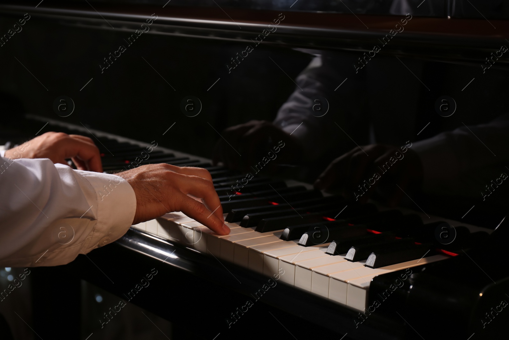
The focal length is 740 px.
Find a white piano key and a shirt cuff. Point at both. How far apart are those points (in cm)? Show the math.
White piano key: pixel (366, 277), depth ~ 73.9 cm
Shirt cuff: pixel (110, 208), depth ~ 83.0 cm
Difference across the image ~ 27.9 cm
Depth difference = 83.0 - 73.9 = 9.1 cm
Distance = sqrt(difference across the image**2 + depth difference**2) = sqrt(27.9**2 + 9.1**2) = 29.3 cm
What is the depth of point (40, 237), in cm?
80.0
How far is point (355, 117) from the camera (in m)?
0.90
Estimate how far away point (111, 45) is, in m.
1.23
